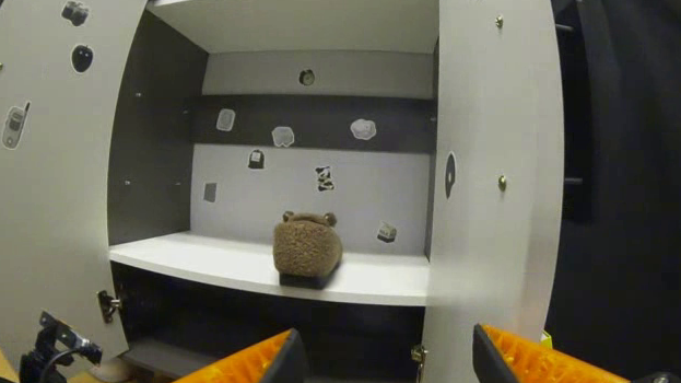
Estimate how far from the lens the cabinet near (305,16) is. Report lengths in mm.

536

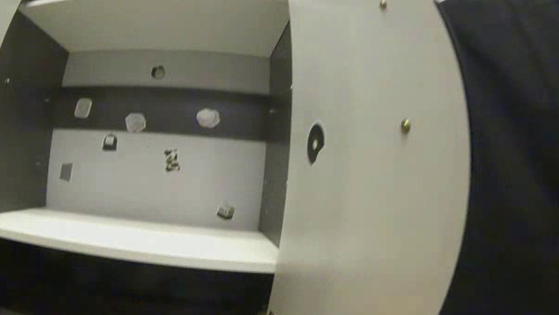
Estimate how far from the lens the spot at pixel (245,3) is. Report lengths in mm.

470

